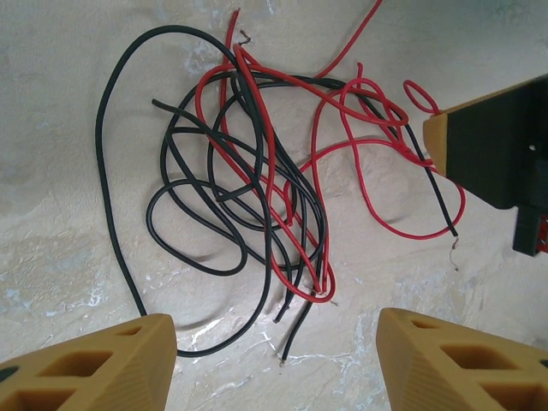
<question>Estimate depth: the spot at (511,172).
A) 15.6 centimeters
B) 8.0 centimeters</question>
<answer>A) 15.6 centimeters</answer>
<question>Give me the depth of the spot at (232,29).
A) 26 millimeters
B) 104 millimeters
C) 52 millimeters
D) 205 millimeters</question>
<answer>D) 205 millimeters</answer>
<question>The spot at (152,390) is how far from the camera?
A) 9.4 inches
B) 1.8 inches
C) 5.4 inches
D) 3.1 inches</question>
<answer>D) 3.1 inches</answer>
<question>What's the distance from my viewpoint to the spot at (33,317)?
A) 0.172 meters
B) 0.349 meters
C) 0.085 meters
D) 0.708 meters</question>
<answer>A) 0.172 meters</answer>
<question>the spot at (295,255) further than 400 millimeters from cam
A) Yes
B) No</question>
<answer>B) No</answer>
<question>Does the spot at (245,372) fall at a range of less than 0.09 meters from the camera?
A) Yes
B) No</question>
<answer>B) No</answer>
